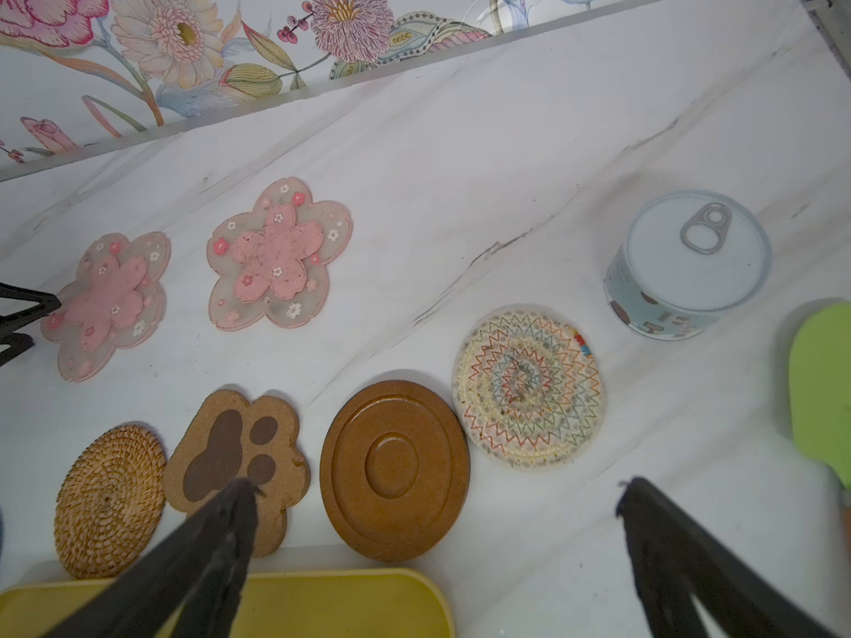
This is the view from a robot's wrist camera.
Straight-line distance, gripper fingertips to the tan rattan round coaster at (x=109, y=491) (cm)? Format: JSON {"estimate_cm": 36}
